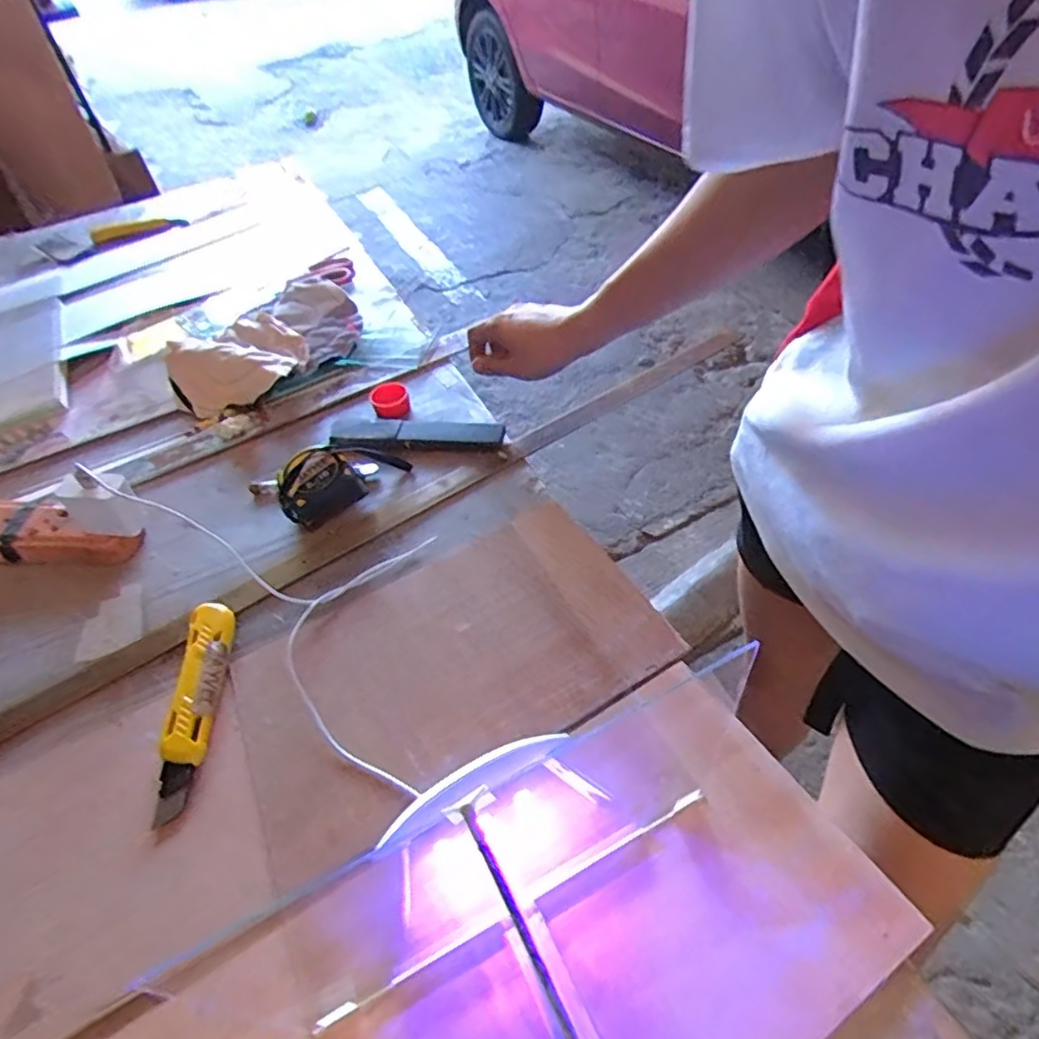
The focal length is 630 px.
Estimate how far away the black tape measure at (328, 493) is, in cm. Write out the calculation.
Opposite edges: (281, 511), (354, 465)
Actual size parallel to the image plane ≈ 8.0 cm
Size in pixels = √((354 − 281)² + (511 − 465)²) = 86 px
Distance = focal length × actual size ÷ size in pixels = 630 × 8.0 ÷ 86 = 58.6 cm
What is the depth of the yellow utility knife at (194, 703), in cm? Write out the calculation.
Opposite edges: (218, 603), (160, 829)
Actual size parallel to the image plane ≈ 17.1 cm
Size in pixels = √((218 − 160)² + (829 − 603)²) = 233 px
Distance = focal length × actual size ÷ size in pixels = 630 × 17.1 ÷ 233 = 46.2 cm
